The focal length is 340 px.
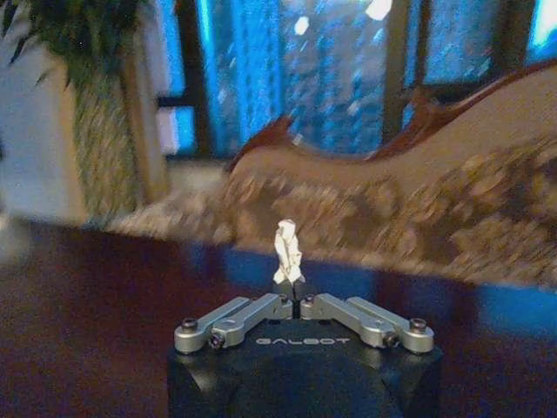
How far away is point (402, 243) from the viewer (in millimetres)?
1181

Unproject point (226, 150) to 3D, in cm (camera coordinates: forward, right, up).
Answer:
(256.0, -36.3, 45.3)

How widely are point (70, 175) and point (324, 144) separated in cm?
181.3

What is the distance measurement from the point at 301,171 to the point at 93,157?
1.096m

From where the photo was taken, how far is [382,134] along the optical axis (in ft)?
6.995

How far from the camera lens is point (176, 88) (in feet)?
8.252

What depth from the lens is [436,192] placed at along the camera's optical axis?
3.696ft

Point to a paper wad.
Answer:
(289, 252)

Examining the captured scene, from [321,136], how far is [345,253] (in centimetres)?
122.4

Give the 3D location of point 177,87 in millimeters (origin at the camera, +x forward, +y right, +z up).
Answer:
(2506, -717, 909)

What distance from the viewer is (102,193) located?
182.0cm

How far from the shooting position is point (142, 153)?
239.6cm

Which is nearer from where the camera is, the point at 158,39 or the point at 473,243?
the point at 473,243

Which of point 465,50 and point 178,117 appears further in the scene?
point 178,117

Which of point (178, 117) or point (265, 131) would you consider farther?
point (178, 117)

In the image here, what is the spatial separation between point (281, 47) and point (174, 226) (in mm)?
1538

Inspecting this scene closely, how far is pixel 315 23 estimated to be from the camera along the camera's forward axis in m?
2.054

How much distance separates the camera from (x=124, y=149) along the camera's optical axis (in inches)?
70.54
